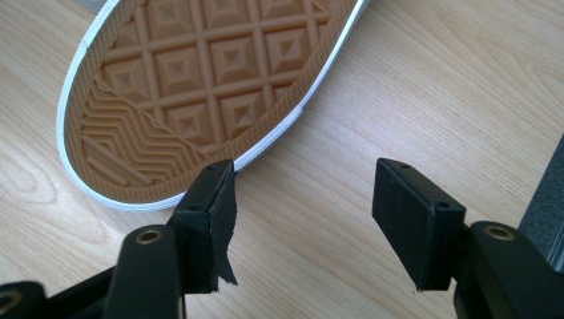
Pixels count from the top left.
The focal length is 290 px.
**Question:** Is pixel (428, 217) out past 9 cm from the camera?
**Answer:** no

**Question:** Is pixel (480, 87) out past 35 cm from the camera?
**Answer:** no

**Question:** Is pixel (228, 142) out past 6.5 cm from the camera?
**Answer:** yes

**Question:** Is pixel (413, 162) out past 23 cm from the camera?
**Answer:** no

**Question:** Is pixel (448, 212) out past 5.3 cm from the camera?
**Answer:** yes

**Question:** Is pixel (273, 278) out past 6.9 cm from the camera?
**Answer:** yes

